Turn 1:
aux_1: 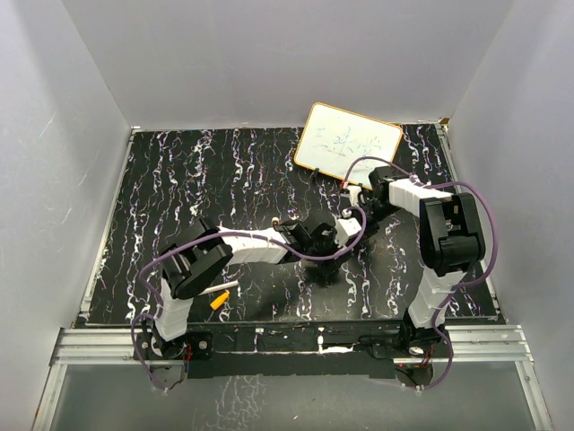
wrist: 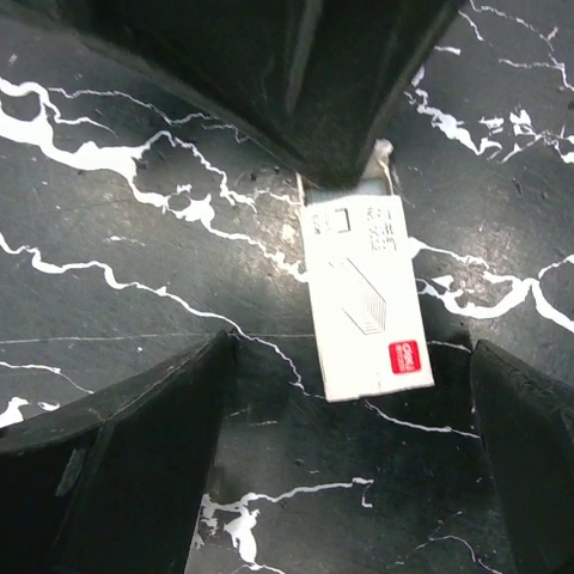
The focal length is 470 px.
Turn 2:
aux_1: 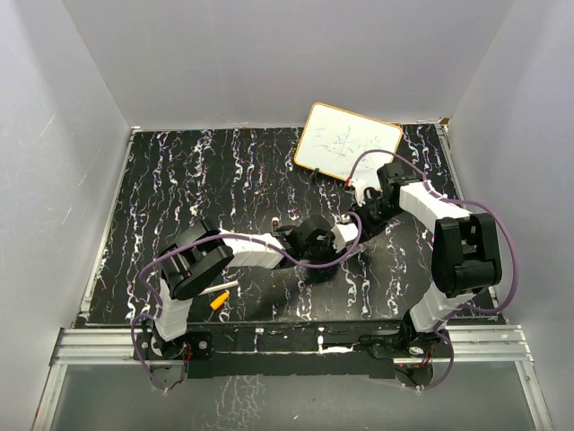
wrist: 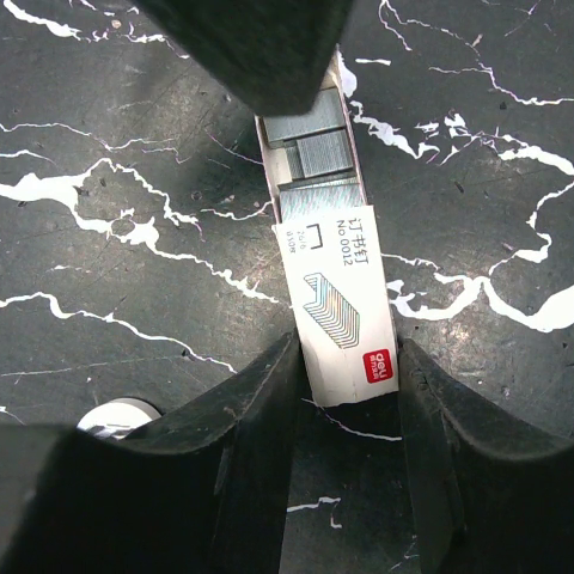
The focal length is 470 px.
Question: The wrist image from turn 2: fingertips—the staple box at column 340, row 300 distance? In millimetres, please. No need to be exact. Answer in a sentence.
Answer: Measured at the fingertips, my distance to the staple box at column 340, row 300 is 24 millimeters.

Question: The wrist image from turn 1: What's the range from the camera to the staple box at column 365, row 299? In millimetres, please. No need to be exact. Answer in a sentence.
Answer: The picture puts the staple box at column 365, row 299 at a depth of 133 millimeters.

